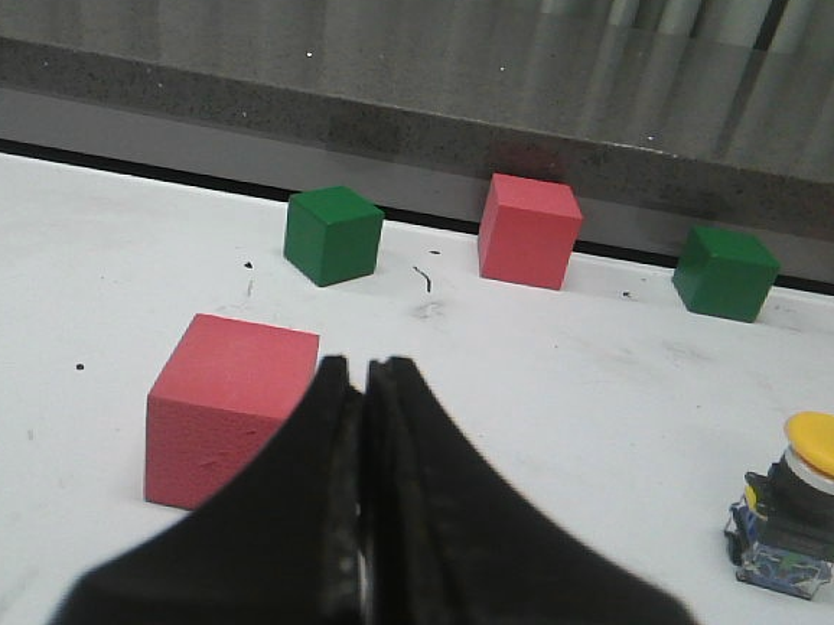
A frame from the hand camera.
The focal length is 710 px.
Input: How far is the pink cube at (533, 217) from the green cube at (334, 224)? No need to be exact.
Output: Approx. 14 centimeters.
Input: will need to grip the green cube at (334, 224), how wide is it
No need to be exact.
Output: Approx. 7 centimeters.
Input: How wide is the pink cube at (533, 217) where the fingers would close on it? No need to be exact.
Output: Approx. 7 centimeters.
